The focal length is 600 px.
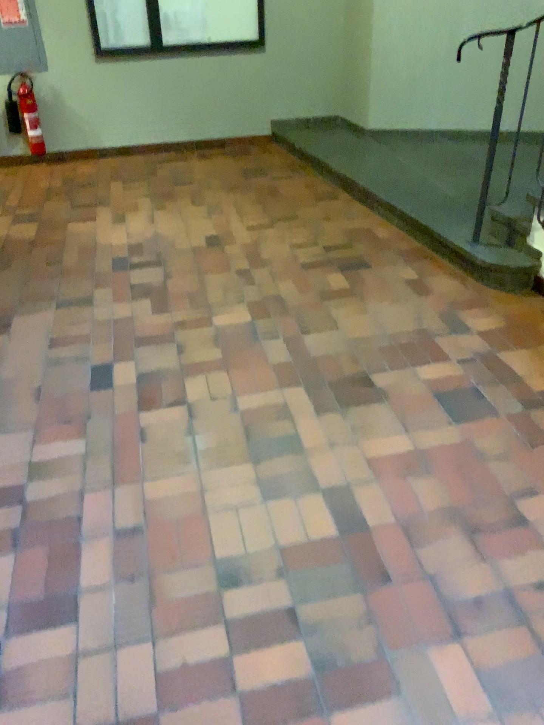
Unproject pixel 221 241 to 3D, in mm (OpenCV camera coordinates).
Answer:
(-320, -733, 3873)

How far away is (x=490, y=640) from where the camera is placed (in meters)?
1.60

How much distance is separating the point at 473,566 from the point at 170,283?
7.35 ft

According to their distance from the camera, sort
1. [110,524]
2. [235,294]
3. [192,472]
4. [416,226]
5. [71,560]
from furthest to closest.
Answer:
[416,226] > [235,294] > [192,472] > [110,524] > [71,560]

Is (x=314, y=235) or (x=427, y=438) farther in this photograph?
(x=314, y=235)

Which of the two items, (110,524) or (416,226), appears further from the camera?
(416,226)

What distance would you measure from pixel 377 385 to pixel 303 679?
51.1 inches

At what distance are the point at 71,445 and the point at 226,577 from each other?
87 centimetres

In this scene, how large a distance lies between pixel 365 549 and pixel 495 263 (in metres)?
2.08

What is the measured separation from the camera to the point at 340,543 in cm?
188

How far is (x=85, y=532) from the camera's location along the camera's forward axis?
194 centimetres

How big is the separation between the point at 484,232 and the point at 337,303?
99cm

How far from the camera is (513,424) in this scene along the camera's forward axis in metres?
2.31

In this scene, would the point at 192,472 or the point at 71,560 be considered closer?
the point at 71,560

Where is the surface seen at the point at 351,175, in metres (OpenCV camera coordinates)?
(0.61, -1.35, 4.55)

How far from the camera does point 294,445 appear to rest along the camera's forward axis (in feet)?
7.45

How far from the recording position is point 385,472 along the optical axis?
213 cm

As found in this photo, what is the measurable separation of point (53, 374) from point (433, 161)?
3.27 m

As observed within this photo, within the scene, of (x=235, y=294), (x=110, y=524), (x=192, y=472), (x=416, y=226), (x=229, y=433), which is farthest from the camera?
(x=416, y=226)

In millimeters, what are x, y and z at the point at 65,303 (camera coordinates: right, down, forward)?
(-1106, -278, 3240)

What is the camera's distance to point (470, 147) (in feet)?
15.4

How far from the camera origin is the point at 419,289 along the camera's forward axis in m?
3.26

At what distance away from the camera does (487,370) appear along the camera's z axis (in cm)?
262
